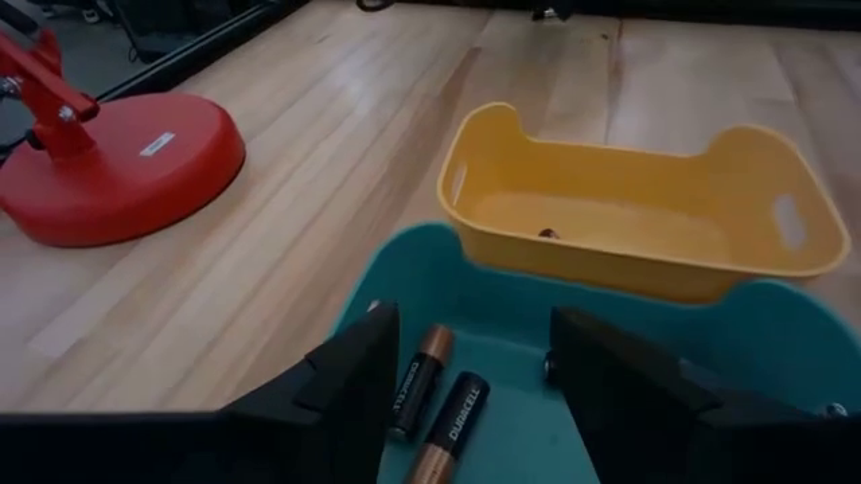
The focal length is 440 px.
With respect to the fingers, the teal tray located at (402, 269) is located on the left.
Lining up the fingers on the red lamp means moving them 20 cm left and 1 cm up.
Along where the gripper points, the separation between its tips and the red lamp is 17 cm.
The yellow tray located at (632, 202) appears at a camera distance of 25 cm.
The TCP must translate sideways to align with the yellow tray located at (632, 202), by 10 cm right.
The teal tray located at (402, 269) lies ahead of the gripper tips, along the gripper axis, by 6 cm.
